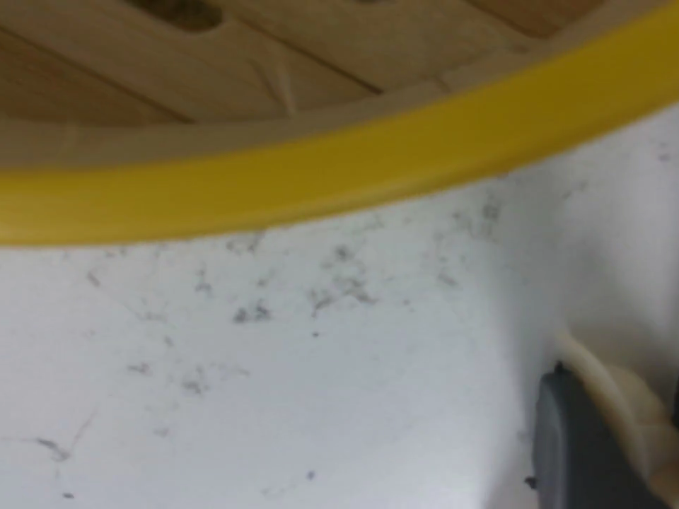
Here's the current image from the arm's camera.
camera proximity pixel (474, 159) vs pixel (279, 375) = pixel (474, 159)
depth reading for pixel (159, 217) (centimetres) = 8.6
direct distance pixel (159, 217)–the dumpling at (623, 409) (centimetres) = 7.8
